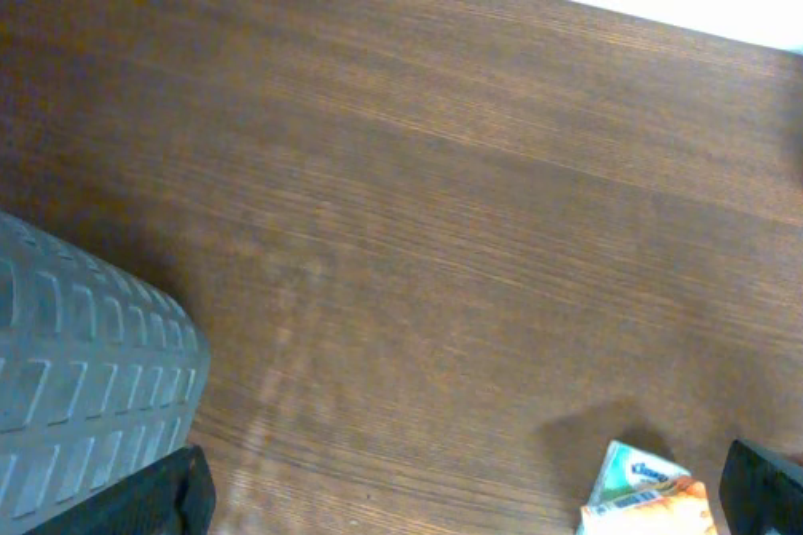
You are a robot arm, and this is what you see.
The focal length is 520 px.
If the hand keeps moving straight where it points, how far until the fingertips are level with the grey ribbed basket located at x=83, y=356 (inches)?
Close to 4.6 inches.
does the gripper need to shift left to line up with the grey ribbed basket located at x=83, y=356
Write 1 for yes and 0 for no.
1
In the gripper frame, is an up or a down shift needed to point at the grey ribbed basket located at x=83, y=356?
The gripper should go down.
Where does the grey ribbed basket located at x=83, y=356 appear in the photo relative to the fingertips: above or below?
In the photo, the grey ribbed basket located at x=83, y=356 is above the fingertips.
